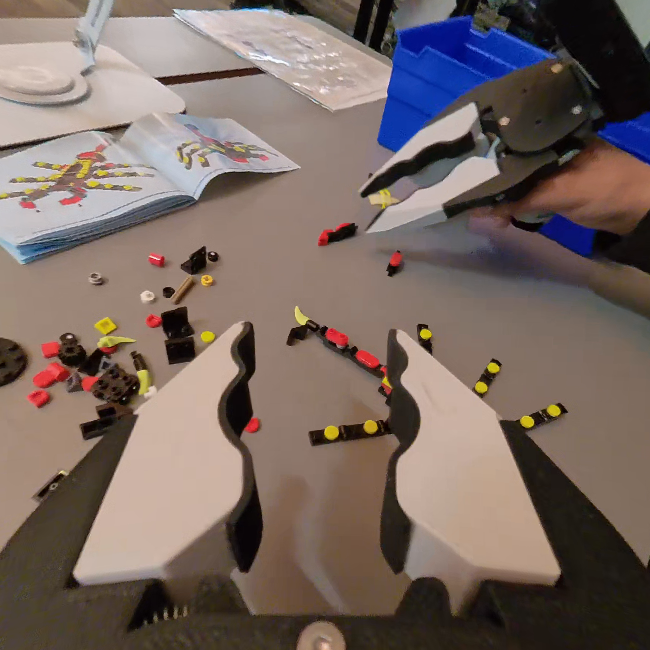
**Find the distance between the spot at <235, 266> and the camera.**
About 306 mm

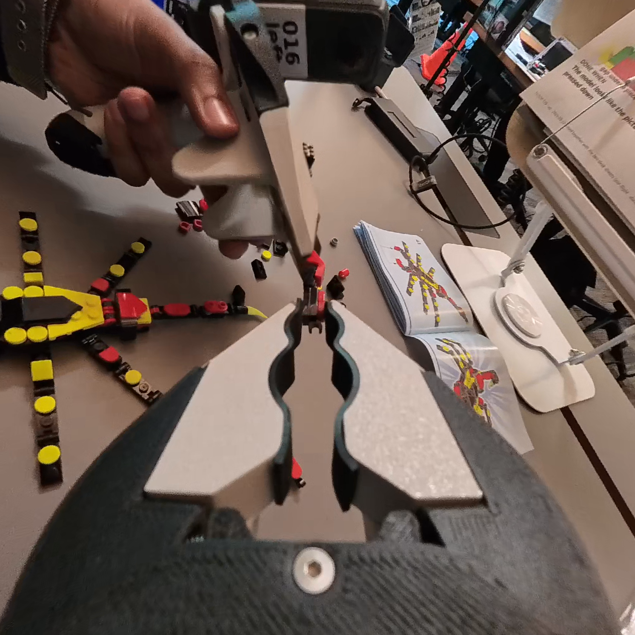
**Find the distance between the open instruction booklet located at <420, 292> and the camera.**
About 344 mm

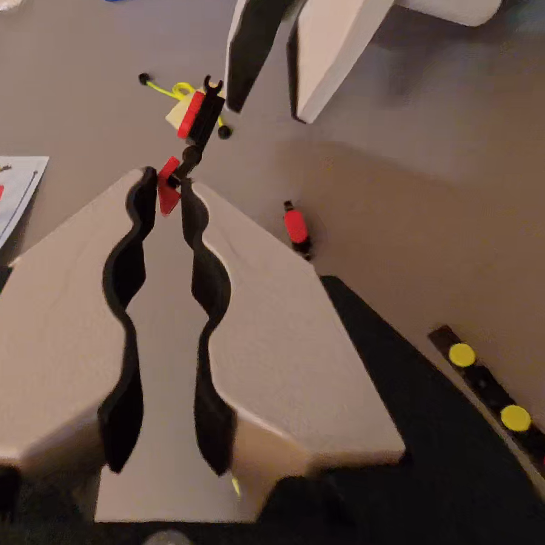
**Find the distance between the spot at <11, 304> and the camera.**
About 81 mm

